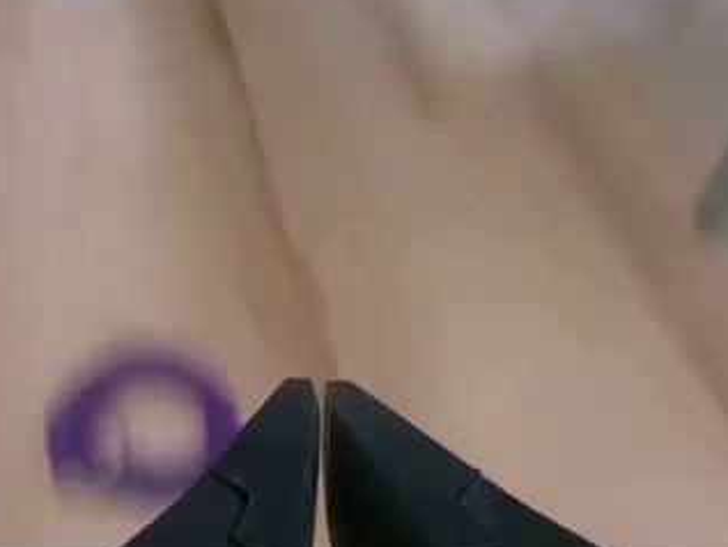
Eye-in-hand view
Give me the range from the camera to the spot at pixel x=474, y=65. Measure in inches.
Somewhere near 13.8 inches.
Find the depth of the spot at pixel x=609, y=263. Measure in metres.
Roughly 0.274 metres.
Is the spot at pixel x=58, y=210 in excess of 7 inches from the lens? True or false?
true
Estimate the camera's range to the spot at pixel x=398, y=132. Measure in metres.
It's 0.312 metres away.
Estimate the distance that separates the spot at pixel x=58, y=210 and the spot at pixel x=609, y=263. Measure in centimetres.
It comes to 19.9 centimetres.
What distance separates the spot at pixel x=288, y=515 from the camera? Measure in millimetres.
Maybe 65 millimetres.
